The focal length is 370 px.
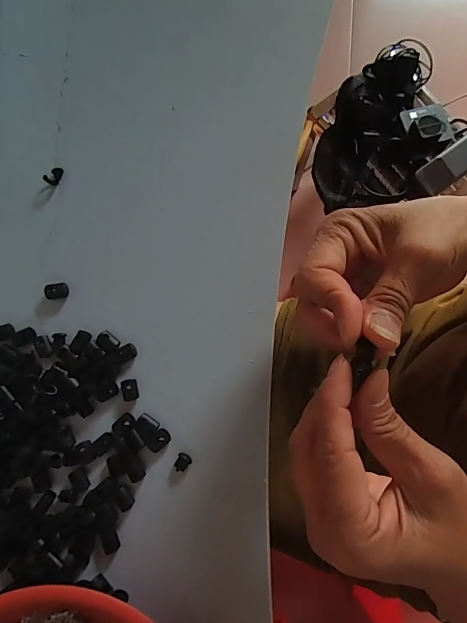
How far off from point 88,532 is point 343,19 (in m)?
1.364

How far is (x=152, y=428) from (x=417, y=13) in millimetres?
1418

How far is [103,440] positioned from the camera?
25.9 centimetres

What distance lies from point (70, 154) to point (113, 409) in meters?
0.200

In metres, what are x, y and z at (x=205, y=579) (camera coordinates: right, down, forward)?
(-0.019, 0.179, 0.249)

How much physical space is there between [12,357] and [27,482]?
87mm

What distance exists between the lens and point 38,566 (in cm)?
24.2

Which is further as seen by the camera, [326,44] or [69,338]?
[326,44]

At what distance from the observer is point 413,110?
0.621m

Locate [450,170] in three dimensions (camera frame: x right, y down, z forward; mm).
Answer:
(359, -233, 616)

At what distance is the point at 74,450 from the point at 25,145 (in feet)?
0.750

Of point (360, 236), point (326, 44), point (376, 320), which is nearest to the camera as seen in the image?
point (376, 320)

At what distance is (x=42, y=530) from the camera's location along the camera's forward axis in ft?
0.809

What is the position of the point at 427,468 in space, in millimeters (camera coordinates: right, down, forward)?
(86, 70, 164)

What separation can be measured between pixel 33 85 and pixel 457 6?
1.320 m

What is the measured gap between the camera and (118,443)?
0.844 feet

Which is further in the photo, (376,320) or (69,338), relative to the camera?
(69,338)

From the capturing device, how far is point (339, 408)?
0.168 metres

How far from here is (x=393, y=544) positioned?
0.155 metres

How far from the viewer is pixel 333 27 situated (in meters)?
1.096

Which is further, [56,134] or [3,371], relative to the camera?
[56,134]

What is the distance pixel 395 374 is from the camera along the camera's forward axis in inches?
14.42

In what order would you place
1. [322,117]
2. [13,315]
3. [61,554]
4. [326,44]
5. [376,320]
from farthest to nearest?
[326,44]
[322,117]
[13,315]
[61,554]
[376,320]
